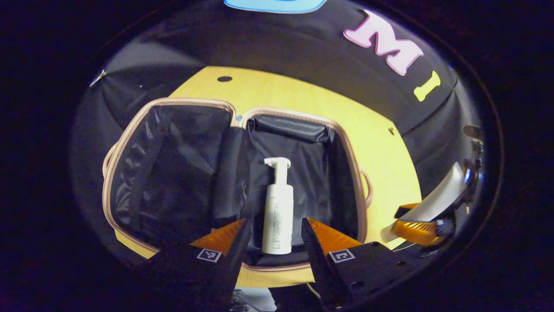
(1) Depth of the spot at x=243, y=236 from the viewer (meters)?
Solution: 0.104
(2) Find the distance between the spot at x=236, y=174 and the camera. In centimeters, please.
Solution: 19.6
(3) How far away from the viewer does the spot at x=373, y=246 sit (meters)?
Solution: 0.060
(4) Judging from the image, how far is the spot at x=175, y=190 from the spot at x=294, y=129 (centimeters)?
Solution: 26.7
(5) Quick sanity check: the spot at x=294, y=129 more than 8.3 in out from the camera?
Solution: yes
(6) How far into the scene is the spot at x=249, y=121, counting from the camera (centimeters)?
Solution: 26.2
